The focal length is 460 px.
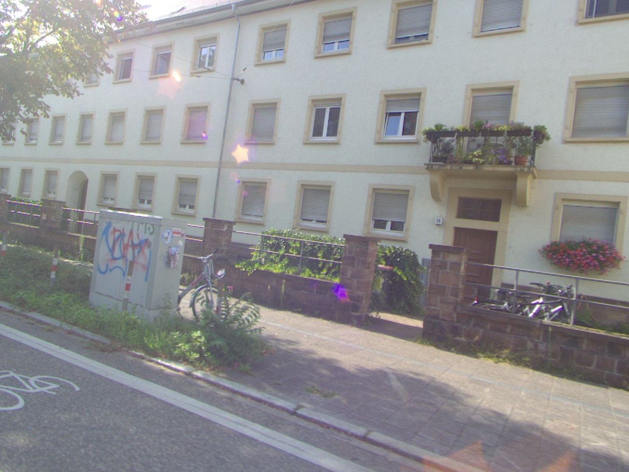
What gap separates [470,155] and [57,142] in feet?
73.3

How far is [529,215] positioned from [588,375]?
6.86m

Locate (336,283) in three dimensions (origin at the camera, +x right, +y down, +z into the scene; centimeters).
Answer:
(41, 89, 901)

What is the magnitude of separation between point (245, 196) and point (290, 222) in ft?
8.02

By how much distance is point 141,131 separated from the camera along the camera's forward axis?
21.0 m

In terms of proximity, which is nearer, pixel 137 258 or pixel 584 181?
pixel 137 258

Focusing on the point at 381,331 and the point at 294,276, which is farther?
the point at 294,276

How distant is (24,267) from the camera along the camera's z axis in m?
7.57

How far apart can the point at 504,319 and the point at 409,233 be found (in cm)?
721

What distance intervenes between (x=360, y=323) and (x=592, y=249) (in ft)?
23.0

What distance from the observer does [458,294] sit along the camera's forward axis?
310 inches

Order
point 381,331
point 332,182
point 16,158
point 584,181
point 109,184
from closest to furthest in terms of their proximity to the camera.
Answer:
point 381,331, point 584,181, point 332,182, point 109,184, point 16,158

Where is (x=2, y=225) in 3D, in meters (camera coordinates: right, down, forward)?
(-11.02, -0.37, 15.26)

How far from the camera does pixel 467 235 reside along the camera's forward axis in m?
13.9

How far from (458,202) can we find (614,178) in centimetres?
374

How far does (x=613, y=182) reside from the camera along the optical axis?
12185 mm

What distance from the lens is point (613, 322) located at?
470 inches

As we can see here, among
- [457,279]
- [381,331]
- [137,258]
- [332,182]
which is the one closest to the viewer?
[137,258]

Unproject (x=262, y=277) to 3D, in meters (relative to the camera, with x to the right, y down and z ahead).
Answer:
(-1.11, 0.85, 9.75)

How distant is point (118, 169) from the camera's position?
21669 millimetres

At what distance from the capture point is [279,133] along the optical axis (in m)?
17.2

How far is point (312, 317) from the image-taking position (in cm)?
891
